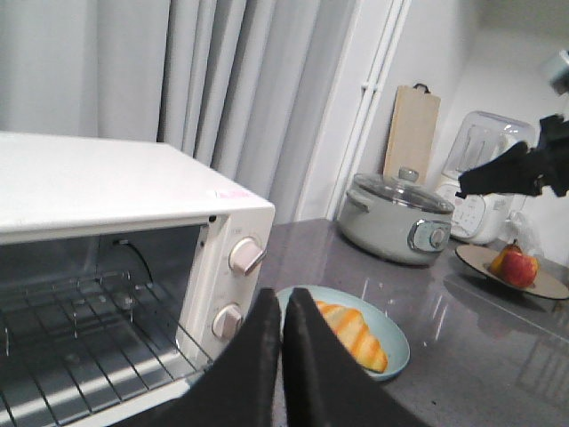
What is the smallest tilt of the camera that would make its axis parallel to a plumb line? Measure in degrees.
About 71°
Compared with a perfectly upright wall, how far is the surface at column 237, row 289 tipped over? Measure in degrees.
About 0°
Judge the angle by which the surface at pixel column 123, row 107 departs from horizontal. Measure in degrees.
About 90°
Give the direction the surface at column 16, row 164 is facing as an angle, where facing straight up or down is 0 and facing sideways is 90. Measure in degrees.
About 2°
